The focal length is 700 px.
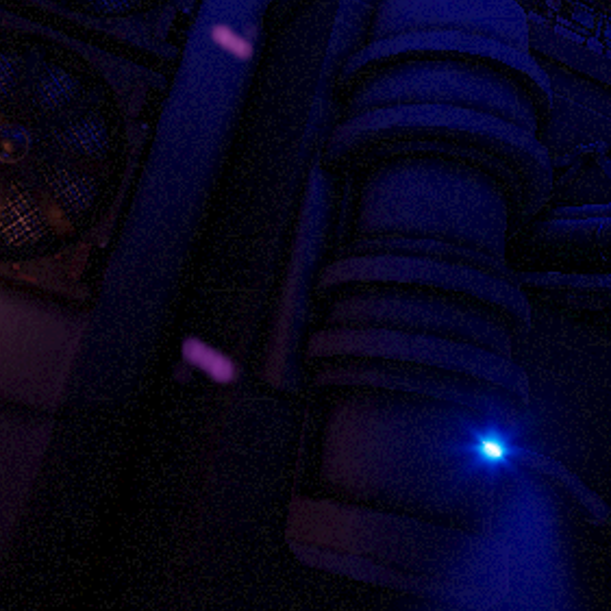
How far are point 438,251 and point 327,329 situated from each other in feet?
6.16

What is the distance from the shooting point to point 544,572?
41.8 feet

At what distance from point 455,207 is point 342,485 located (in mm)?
3857

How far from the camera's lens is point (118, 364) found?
13122 mm

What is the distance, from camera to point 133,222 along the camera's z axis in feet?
40.0

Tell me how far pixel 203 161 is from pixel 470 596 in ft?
29.6

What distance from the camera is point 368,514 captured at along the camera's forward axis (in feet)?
27.4

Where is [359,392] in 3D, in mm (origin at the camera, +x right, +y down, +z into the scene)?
(614, 994, 9102)

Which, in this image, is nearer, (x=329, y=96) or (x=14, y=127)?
(x=14, y=127)

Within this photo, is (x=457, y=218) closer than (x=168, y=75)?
Yes

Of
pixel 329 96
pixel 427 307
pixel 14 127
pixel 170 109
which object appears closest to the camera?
pixel 427 307

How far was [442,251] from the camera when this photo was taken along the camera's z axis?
9.20m

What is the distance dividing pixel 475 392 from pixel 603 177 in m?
6.92

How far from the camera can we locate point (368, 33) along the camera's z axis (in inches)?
449

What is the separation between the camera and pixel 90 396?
1252 centimetres

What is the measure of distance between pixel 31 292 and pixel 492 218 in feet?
23.0

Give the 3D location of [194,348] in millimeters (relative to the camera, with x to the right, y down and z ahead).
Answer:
(-2075, 718, 12871)

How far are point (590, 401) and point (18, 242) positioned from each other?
399 inches

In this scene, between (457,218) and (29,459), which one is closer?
(457,218)

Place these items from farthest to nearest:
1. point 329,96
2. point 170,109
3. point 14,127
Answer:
point 170,109 > point 329,96 > point 14,127

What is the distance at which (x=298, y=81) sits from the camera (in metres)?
12.0

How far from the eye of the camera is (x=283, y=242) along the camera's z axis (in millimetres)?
10846

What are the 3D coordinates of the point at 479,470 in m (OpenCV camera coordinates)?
(1.97, 1.84, 9.00)
